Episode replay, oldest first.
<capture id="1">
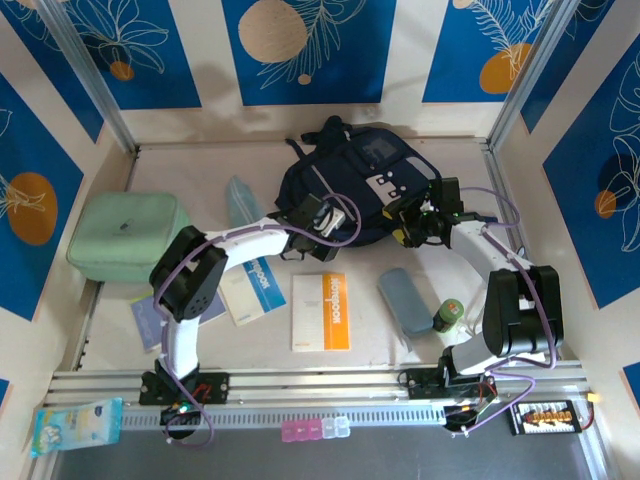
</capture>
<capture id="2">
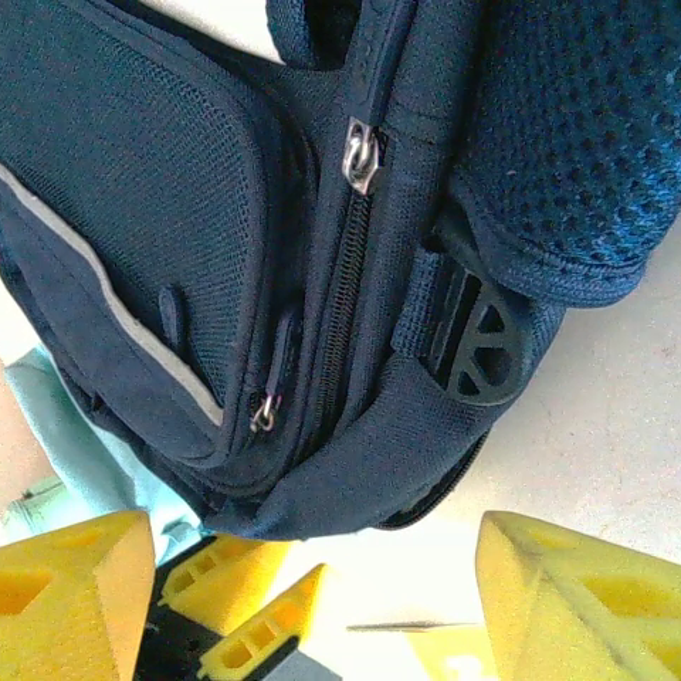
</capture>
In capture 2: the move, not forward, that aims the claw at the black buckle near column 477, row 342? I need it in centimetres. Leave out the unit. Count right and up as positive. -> +3, +2
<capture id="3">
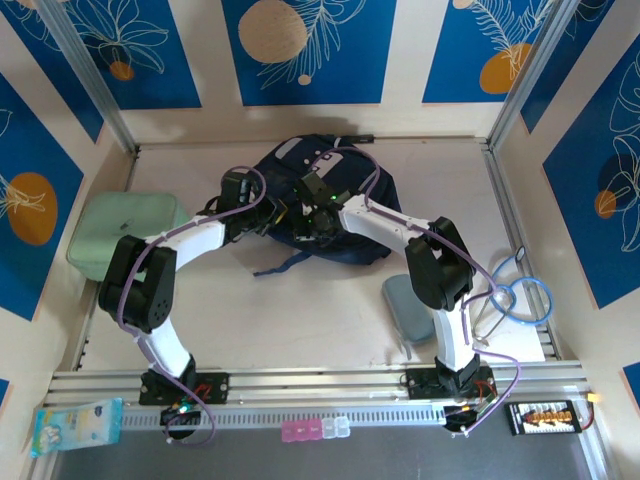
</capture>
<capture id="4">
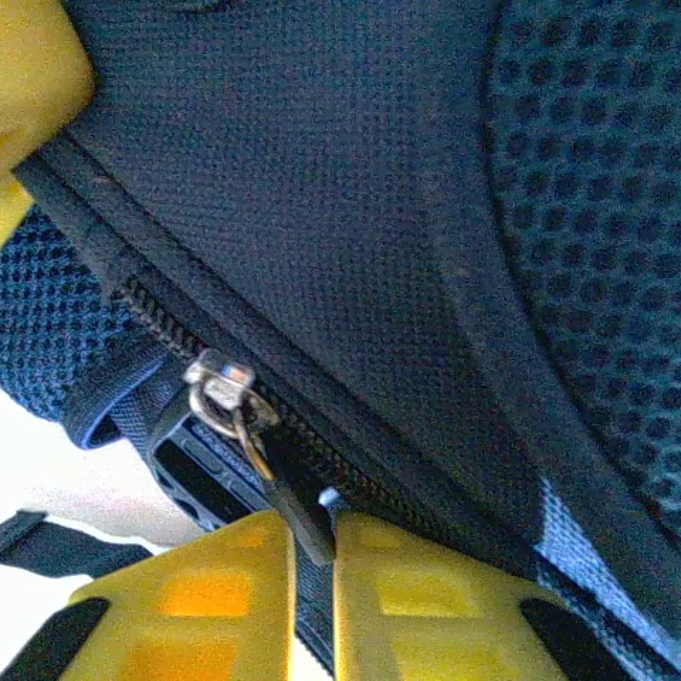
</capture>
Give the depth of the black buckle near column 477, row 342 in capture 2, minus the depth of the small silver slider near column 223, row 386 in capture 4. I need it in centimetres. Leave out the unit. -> 4
